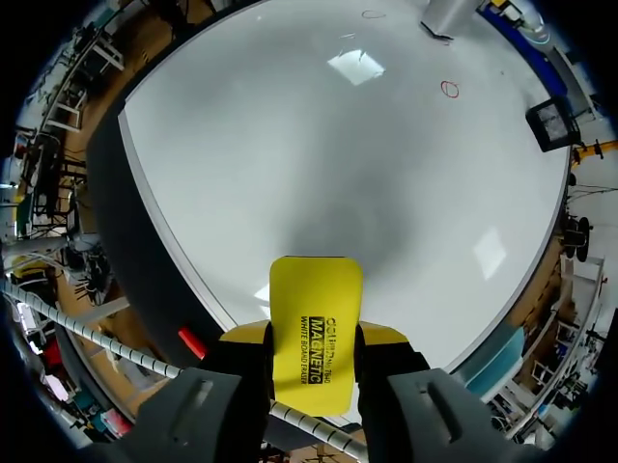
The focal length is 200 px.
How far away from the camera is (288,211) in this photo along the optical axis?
16.1 cm

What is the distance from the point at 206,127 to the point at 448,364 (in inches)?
14.60

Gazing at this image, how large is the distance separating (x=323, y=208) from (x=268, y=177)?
0.171 feet

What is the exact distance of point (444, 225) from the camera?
15.9 centimetres

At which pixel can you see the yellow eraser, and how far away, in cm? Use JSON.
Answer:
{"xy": [316, 323], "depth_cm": 9.3}

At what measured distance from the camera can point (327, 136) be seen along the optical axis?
0.517 feet

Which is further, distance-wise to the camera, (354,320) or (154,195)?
(154,195)

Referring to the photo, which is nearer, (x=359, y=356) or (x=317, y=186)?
(x=359, y=356)

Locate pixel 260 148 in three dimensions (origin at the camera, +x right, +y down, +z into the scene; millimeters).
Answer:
(-46, -76, 159)

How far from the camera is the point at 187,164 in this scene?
0.530ft

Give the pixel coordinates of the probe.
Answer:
[442,16]

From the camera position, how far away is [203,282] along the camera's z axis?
16.6cm

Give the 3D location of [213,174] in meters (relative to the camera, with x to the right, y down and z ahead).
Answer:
(-0.090, -0.056, 0.161)

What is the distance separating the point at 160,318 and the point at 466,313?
1.134 feet

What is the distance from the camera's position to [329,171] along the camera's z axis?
159 millimetres

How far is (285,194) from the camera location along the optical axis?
0.161 m

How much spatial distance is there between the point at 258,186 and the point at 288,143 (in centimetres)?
4.5

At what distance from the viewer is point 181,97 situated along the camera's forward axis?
0.519 ft

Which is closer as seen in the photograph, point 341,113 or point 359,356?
point 359,356
